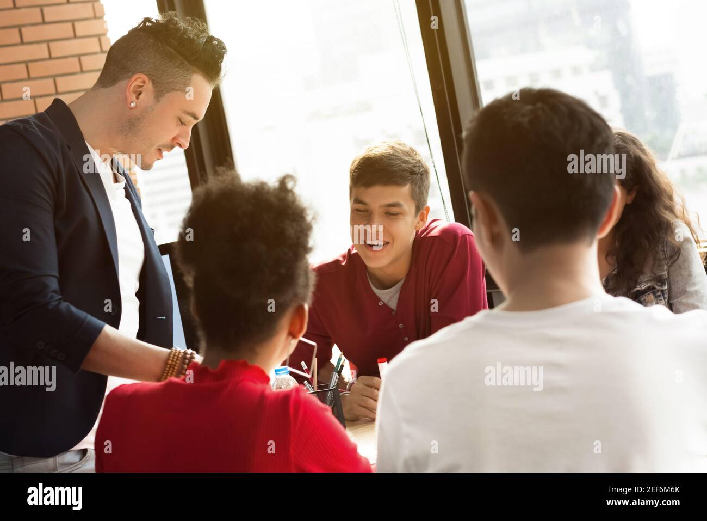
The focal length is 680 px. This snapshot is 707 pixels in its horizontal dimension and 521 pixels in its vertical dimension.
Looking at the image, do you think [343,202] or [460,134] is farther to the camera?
[343,202]

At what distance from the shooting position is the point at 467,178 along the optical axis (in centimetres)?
101

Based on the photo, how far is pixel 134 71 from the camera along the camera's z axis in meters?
1.78

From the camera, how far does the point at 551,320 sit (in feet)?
2.78

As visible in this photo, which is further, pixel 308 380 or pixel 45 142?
pixel 308 380

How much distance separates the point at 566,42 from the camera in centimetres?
262

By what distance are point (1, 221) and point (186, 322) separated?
27.3 inches

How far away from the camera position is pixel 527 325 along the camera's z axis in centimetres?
85

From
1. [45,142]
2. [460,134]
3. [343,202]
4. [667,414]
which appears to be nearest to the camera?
[667,414]

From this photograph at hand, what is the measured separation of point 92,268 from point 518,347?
1125 mm

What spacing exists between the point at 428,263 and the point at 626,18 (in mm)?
1260

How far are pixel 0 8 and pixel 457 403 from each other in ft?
12.0

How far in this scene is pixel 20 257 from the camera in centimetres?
144

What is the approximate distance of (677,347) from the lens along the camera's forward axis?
0.86 metres

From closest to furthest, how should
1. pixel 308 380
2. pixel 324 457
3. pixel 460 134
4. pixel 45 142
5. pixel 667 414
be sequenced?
pixel 667 414 → pixel 324 457 → pixel 45 142 → pixel 308 380 → pixel 460 134

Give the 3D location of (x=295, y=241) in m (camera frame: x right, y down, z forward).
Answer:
(-0.10, -0.03, 1.12)

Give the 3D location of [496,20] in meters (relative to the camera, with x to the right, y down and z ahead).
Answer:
(0.59, -0.99, 2.78)

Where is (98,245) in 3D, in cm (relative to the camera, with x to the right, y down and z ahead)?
(-61, -4, 162)

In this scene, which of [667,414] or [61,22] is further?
[61,22]

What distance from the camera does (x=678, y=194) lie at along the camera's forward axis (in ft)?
7.03

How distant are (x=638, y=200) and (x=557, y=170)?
43.5 inches

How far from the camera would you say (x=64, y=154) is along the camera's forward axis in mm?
1611

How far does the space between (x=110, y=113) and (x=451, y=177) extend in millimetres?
1542
